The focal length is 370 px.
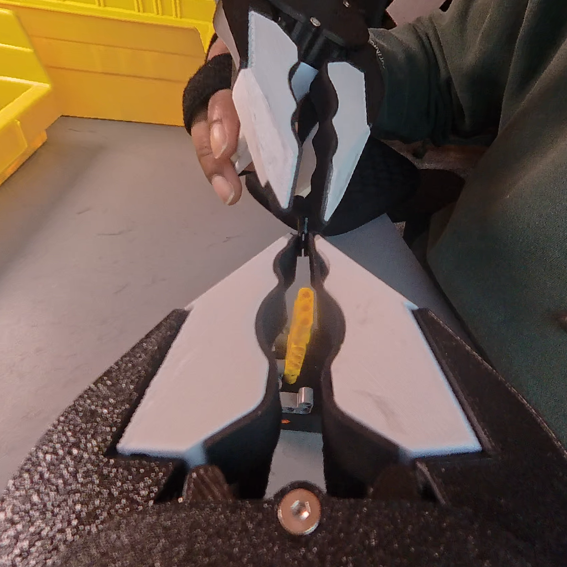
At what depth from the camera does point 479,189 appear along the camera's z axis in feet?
0.89

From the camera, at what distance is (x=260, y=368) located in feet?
0.26

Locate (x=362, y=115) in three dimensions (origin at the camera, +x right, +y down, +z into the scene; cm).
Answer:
(4.1, -8.4, 18.0)

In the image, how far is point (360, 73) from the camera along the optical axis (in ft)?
0.63

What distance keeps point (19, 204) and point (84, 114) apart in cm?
14.7

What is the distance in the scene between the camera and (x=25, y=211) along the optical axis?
30.8cm

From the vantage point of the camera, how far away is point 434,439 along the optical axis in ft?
0.21

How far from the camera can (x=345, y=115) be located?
6.82 inches

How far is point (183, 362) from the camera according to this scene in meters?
0.08

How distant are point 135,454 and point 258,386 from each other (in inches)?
0.96

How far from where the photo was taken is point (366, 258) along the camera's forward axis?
0.31 m

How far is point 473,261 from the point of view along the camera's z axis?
25.5 centimetres

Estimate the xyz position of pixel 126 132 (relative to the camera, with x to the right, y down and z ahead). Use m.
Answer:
(-0.162, -0.159, 0.399)

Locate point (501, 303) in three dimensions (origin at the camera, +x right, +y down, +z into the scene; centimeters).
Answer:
(14.3, 1.2, 22.8)

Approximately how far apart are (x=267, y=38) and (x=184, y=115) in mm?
64
